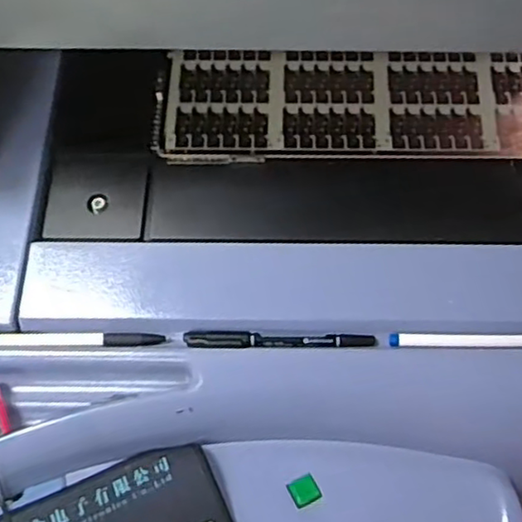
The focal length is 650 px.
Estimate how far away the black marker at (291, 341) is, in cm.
48.8
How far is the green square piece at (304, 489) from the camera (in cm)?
48.7
